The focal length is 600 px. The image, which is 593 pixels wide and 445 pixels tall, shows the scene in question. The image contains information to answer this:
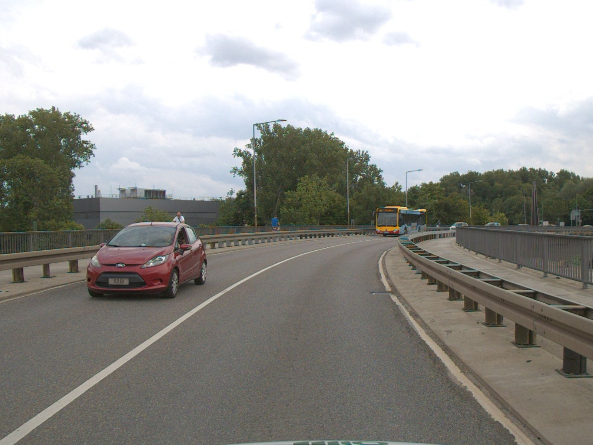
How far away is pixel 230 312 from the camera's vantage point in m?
9.86

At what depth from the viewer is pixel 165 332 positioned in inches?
314

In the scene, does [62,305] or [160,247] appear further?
[160,247]

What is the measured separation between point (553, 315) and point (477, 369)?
93 cm

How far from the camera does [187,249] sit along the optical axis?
1262cm

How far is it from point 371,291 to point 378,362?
6836mm

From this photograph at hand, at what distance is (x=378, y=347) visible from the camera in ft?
23.6

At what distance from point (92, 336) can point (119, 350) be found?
1067 mm

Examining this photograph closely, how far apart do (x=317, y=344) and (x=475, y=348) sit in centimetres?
187

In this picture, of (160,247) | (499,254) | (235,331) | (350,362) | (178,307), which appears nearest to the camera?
(350,362)

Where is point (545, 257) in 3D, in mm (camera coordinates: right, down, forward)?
(5986, 792, 14257)

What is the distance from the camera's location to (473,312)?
359 inches

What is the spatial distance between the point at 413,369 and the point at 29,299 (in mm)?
7859

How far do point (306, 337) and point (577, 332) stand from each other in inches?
141

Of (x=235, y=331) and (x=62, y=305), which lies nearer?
(x=235, y=331)

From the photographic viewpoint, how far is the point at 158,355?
659 cm

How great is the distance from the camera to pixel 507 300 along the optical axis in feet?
22.7

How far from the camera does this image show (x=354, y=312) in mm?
10002

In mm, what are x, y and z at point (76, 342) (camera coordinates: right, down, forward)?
(-2644, 1378, 7271)

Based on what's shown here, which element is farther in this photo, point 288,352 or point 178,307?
point 178,307

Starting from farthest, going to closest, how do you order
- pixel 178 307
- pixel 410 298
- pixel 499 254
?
pixel 499 254, pixel 410 298, pixel 178 307

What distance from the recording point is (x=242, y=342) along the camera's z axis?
7.44m

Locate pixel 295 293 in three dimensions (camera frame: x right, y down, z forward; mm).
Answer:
(-25, 1404, 12401)
